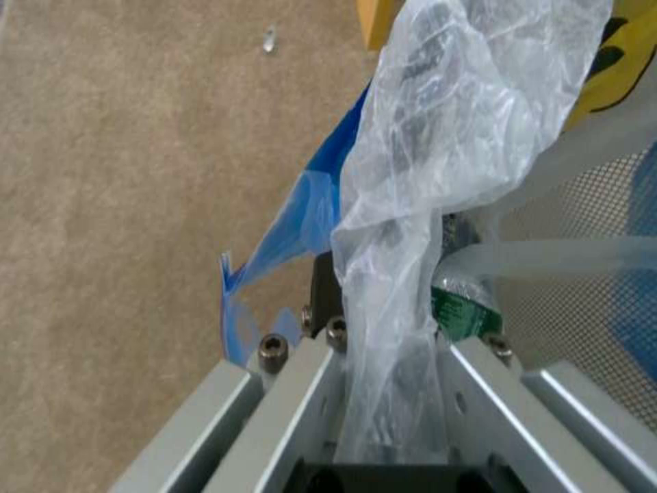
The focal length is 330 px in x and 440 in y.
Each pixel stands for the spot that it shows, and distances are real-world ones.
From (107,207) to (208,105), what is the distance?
177 mm

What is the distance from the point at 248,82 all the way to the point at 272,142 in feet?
0.307

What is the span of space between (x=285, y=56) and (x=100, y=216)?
0.331 meters

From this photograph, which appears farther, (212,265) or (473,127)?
(212,265)

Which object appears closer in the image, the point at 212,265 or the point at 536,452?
the point at 536,452

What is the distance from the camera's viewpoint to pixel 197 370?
1.286 feet

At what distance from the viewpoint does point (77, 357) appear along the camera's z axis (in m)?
0.380

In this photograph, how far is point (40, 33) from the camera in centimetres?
51.2

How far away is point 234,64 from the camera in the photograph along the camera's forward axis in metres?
0.538

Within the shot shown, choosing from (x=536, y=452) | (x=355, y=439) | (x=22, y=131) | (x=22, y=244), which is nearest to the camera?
(x=536, y=452)

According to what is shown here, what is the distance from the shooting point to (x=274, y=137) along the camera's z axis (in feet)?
1.655

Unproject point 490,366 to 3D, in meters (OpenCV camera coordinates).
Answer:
(0.040, 0.022, 0.082)

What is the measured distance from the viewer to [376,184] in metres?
0.109

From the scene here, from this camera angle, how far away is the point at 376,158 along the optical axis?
110 mm

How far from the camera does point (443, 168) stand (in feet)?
0.343

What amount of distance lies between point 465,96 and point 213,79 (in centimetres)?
50.2

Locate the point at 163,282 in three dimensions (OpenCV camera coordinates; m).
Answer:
(-0.206, 0.031, 0.418)

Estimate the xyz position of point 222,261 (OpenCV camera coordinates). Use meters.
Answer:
(-0.136, 0.012, 0.431)

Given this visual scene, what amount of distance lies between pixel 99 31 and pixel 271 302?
1.432 ft

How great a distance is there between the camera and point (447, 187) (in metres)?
0.104

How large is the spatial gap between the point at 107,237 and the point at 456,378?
1.526 ft

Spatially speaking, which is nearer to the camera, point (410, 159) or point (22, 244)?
point (410, 159)

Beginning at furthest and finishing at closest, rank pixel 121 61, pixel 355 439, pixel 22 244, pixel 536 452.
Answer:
pixel 121 61
pixel 22 244
pixel 355 439
pixel 536 452
